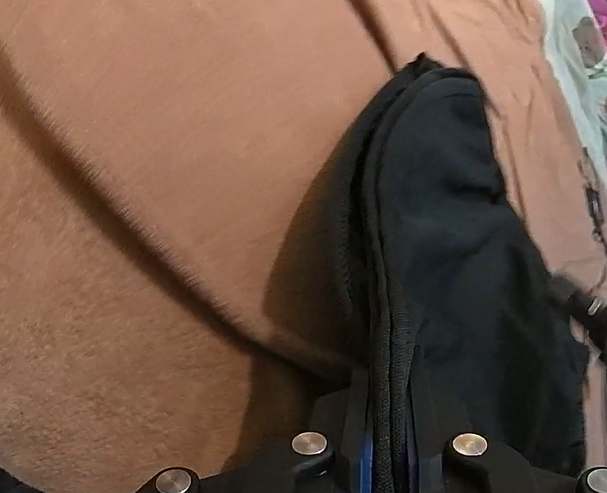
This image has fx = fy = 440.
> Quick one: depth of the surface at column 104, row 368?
Depth: 0.110 meters.
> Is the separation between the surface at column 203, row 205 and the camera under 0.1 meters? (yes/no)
No
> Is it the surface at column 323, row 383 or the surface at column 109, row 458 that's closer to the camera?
The surface at column 109, row 458 is closer.
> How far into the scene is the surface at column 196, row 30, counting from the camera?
Maybe 0.155 meters.
